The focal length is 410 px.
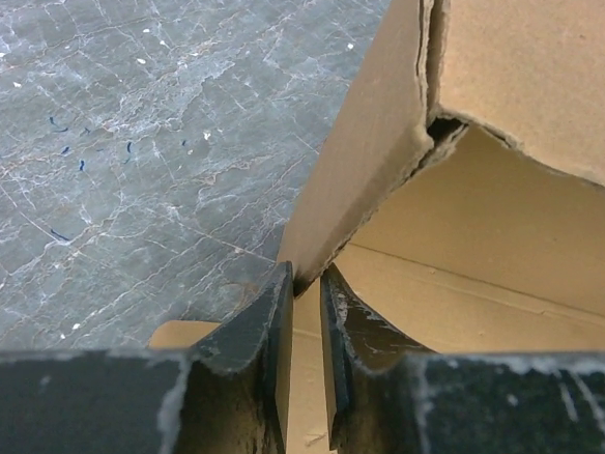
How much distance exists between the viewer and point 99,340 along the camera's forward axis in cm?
20.1

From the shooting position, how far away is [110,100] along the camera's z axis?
24.9cm

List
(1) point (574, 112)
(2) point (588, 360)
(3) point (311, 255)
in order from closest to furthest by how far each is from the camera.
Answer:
(2) point (588, 360) < (1) point (574, 112) < (3) point (311, 255)

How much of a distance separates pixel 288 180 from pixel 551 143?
0.198 m

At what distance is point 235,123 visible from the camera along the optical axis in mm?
261

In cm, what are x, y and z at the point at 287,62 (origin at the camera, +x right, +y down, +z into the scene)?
(-1.1, -11.8, 28.9)

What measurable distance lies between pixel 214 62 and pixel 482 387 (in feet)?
0.931

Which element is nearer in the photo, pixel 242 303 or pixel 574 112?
pixel 574 112

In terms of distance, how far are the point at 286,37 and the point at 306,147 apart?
9.5cm

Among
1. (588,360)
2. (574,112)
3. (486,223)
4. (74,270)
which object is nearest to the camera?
(588,360)

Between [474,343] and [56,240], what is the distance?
0.783ft

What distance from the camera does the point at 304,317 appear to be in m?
0.224

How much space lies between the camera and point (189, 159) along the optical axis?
246 mm

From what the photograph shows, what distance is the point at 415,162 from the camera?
0.223 feet

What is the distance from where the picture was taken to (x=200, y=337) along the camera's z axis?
0.676 ft

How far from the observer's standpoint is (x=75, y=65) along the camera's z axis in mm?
253

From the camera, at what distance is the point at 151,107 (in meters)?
0.253

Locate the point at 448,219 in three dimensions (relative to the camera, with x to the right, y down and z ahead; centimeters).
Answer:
(7.0, -0.4, 19.4)

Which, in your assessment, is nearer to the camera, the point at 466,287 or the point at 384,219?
the point at 384,219

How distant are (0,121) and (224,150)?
0.126 meters

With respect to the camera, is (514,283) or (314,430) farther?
(514,283)

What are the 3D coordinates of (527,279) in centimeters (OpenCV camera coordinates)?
(13.1, 3.0, 23.1)

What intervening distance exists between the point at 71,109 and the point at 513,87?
9.91 inches
